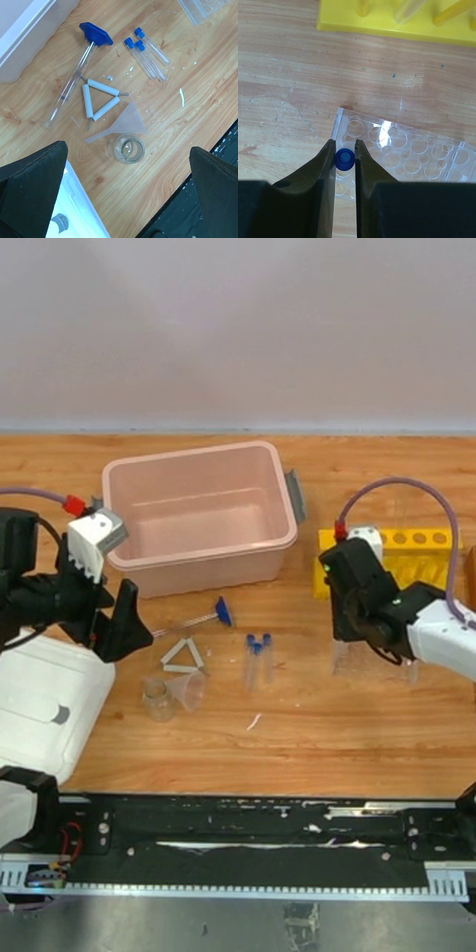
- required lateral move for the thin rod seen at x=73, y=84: Left.
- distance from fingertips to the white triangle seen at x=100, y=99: 22.2 cm.
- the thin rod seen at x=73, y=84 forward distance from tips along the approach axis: 18.8 cm.
